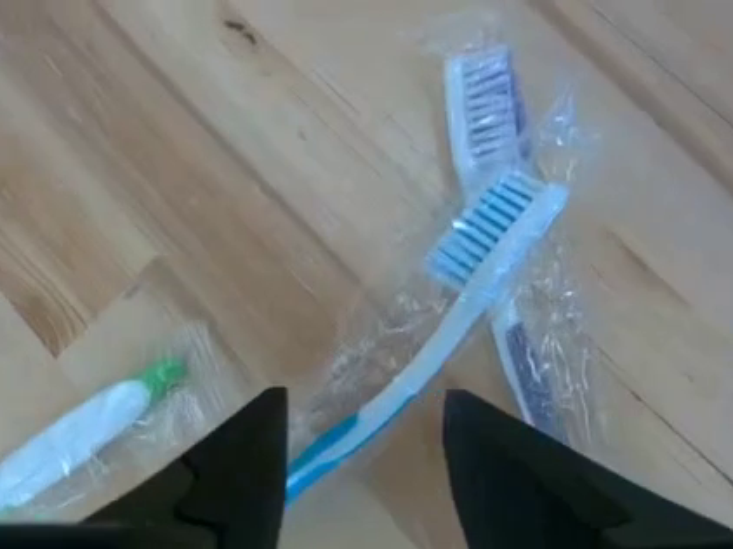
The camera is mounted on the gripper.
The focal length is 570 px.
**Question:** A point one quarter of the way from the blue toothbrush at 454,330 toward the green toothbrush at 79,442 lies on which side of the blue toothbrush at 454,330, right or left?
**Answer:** left

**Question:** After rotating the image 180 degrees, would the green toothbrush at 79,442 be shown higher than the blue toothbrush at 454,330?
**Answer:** yes

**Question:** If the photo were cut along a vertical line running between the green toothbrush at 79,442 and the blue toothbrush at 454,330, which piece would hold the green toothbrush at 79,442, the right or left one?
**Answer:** left

